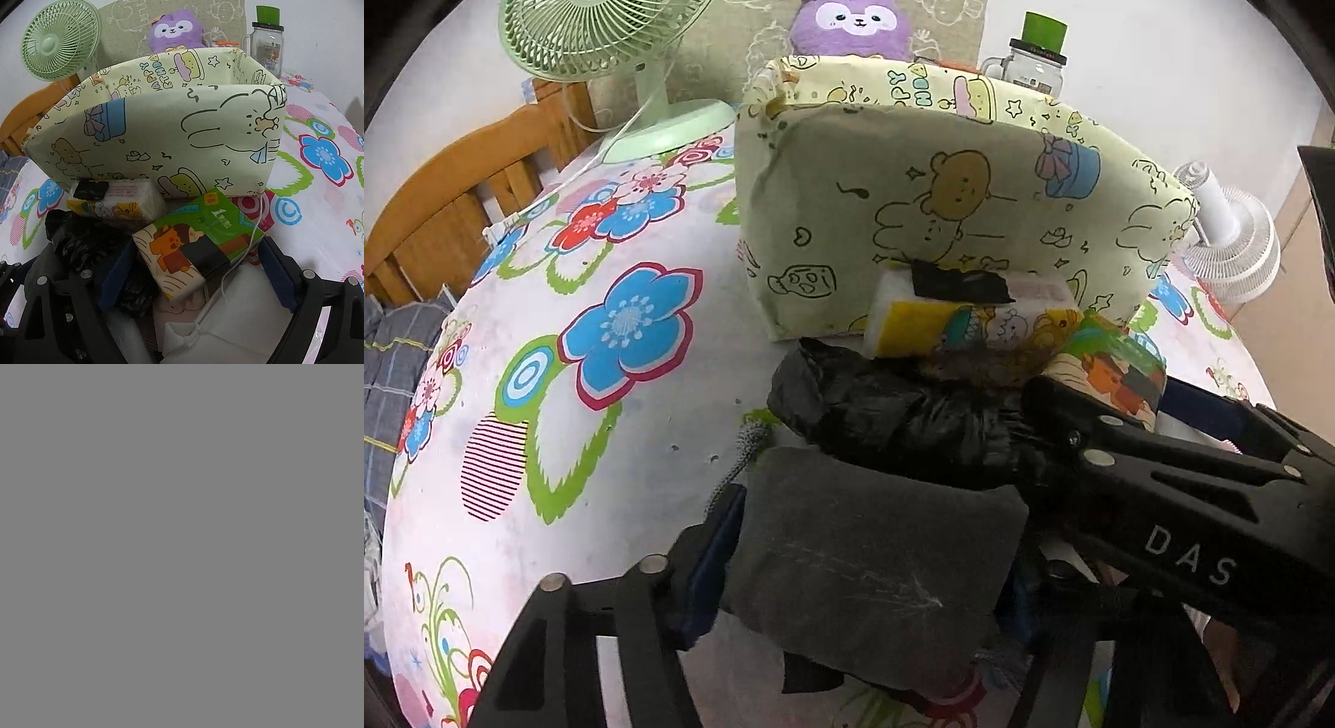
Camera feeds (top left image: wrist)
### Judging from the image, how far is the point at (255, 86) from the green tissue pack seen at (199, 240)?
3.5 inches

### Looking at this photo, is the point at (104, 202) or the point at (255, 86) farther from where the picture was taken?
the point at (104, 202)

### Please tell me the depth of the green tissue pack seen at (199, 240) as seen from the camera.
3.7 inches

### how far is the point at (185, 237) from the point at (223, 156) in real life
2.1 inches

